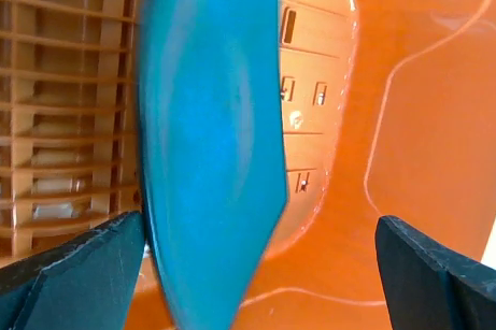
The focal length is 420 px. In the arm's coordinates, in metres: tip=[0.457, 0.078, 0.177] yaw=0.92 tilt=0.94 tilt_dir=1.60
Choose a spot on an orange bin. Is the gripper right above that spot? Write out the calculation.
Orange bin: at (416, 16)
Spot straight below the gripper: (99, 152)
Gap right in the picture ≈ 0.213 m
Gap up in the picture ≈ 0.070 m
Picture right, in the arm's axes = (cos(yaw), sin(yaw)) = (cos(0.92), sin(0.92)) = (0.606, 0.796)
Picture up, in the arm's axes = (-sin(yaw), cos(yaw)) = (-0.796, 0.606)
Move = gap right · picture right + gap up · picture up = 0.213 · (0.606, 0.796) + 0.070 · (-0.796, 0.606) = (0.073, 0.212) m
Target = tip + move = (0.457, 0.078) + (0.073, 0.212) = (0.530, 0.290) m
Distance to move = √(0.073² + 0.212²) = 0.224 m
Lined up (within 0.02 m)? 0.224 ≥ 0.02, so no
